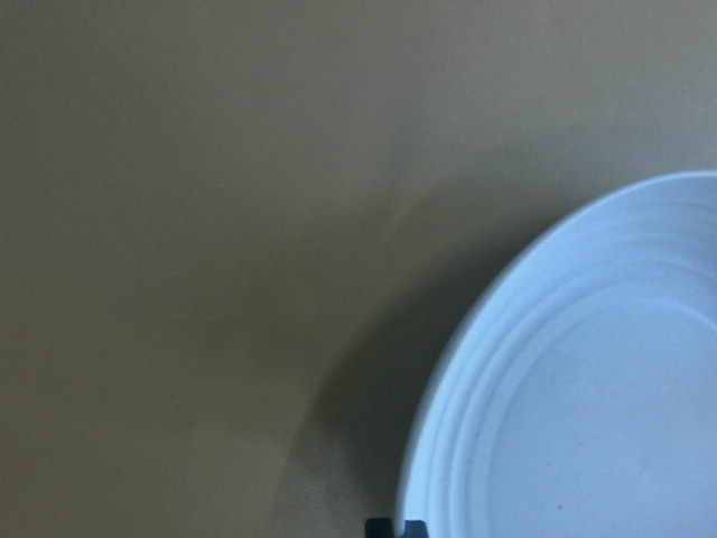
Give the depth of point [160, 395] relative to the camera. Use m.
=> 0.163
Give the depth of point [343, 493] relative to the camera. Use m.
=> 0.180
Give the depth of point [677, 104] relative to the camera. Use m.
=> 0.199
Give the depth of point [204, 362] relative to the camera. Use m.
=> 0.166
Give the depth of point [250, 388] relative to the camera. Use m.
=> 0.170
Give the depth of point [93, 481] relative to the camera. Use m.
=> 0.161
